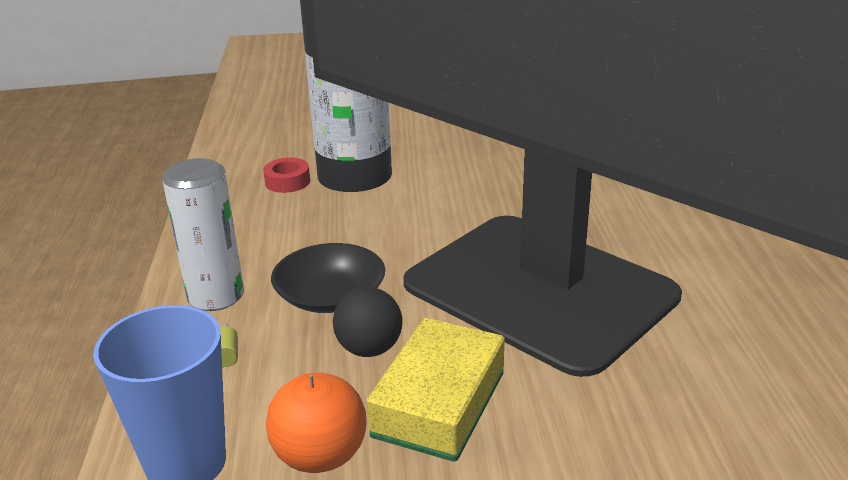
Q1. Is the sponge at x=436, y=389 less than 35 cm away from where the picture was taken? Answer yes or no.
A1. No

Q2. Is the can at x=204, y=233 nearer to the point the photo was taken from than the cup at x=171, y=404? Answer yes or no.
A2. No

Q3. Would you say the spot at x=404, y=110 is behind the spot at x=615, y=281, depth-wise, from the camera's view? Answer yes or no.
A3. Yes

